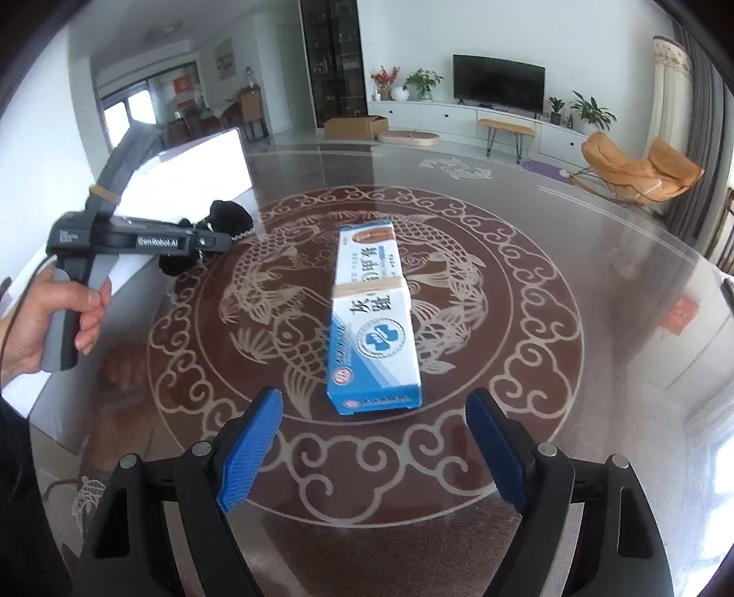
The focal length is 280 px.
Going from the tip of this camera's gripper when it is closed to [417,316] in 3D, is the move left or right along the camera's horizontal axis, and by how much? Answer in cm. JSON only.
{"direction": "right", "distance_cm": 2.8}

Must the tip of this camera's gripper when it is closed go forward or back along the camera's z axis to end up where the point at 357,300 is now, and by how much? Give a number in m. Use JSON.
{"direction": "forward", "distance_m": 0.022}

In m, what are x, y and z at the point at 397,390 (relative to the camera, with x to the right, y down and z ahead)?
(0.011, 0.032, 0.117)

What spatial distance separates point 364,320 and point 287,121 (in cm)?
490.4

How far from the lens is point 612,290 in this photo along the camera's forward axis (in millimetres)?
180

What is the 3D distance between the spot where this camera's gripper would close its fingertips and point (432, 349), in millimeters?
49

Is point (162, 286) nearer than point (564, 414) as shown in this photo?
No

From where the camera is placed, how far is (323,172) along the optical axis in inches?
15.25

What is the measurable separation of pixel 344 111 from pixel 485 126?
172.3 cm

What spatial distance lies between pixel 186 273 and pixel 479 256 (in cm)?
27.7

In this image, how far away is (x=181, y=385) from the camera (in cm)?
15.3

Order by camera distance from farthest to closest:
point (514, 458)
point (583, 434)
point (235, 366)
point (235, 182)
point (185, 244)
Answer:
point (235, 182) > point (185, 244) > point (235, 366) > point (583, 434) > point (514, 458)

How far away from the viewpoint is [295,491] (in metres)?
0.111

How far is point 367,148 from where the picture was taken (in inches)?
18.45

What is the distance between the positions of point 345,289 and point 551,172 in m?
2.411

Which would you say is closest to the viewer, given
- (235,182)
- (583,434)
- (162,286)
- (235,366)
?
(583,434)

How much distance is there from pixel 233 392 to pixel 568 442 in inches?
7.45

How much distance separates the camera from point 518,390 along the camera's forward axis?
0.446ft

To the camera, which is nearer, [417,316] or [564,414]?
[564,414]

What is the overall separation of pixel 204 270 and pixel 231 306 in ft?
0.254

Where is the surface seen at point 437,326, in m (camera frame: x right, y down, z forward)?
(0.041, 0.007, 0.171)

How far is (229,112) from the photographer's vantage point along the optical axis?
9.847 ft

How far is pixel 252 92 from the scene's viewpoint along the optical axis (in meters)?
2.944

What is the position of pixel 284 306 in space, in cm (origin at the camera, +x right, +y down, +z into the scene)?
(-6.2, -0.6, 19.4)

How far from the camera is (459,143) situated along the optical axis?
88.51 inches

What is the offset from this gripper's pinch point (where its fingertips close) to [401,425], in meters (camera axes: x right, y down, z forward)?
(0.014, 0.017, 0.002)

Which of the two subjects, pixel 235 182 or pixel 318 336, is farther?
pixel 235 182
